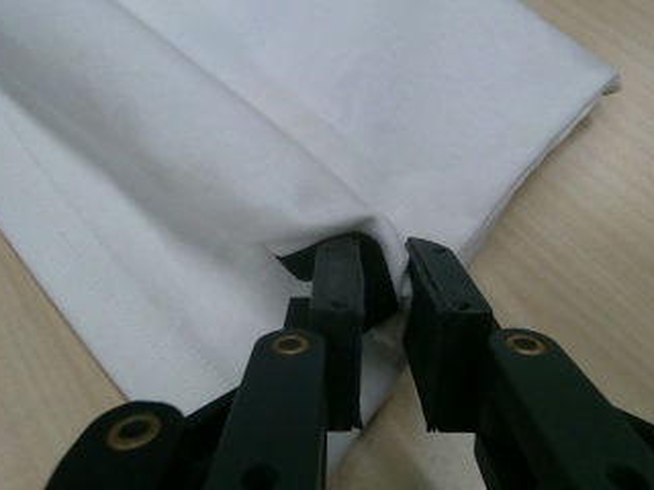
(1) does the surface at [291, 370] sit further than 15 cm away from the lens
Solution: No
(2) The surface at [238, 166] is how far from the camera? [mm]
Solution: About 110 mm
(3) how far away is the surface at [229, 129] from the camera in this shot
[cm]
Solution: About 12.2 cm
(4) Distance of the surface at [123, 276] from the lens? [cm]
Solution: About 9.7 cm
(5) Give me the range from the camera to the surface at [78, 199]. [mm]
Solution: About 107 mm
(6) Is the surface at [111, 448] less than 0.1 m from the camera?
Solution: Yes
